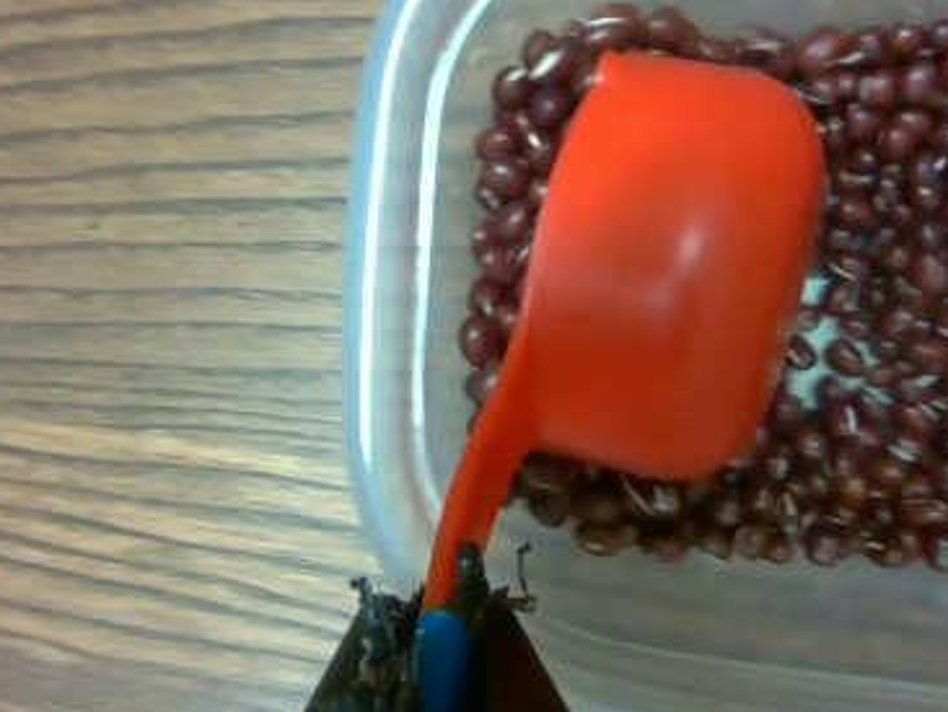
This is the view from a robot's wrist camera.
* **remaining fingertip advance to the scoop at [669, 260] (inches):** 1.5
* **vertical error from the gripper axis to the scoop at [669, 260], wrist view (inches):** up by 1.3
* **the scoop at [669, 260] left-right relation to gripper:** right
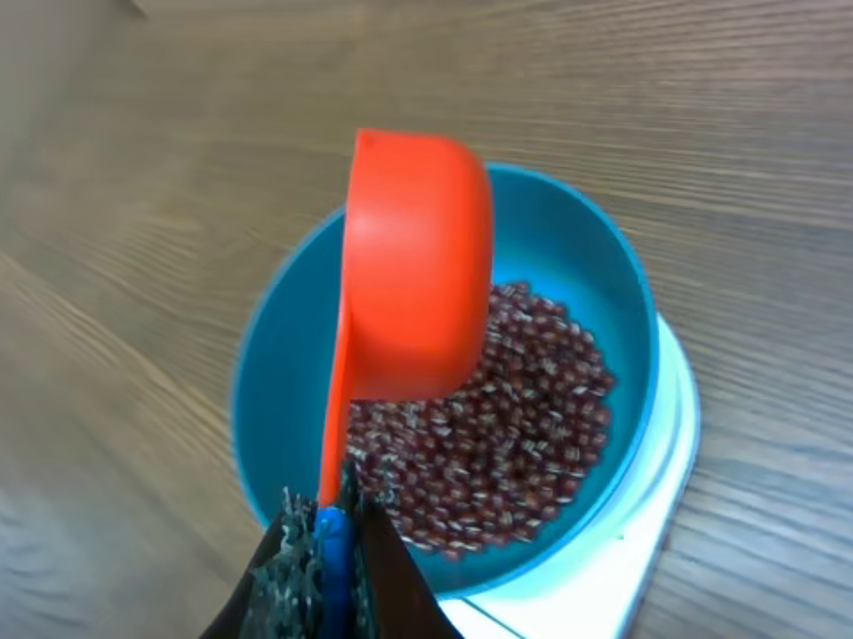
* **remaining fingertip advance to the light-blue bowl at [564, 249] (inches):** 6.1
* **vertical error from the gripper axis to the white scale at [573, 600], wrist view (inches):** down by 4.8
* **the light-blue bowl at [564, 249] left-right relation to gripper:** right
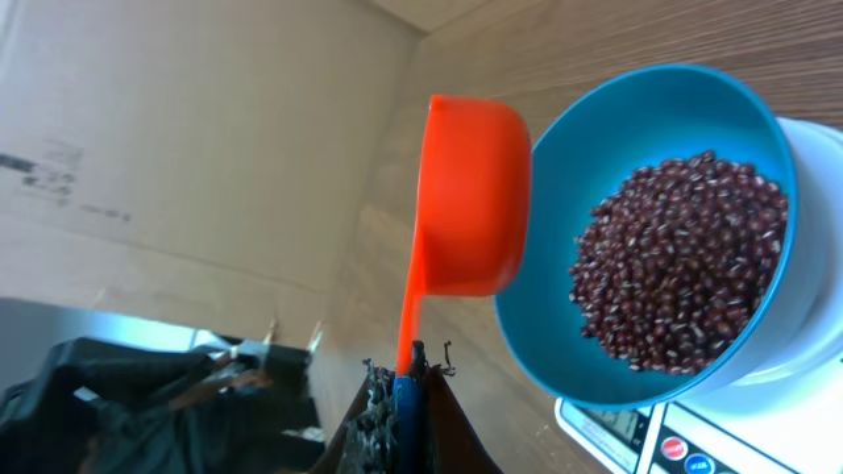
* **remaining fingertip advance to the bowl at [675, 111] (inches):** 6.4
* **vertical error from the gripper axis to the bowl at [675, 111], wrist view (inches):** up by 1.5
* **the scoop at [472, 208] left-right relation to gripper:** right
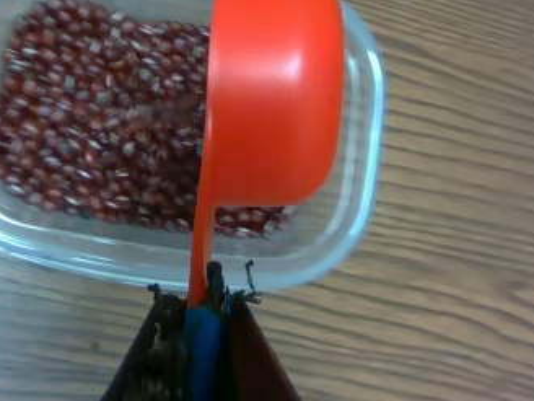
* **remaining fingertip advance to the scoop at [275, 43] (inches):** 1.4
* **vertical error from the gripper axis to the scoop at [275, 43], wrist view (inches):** up by 1.7
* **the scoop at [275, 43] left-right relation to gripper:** right
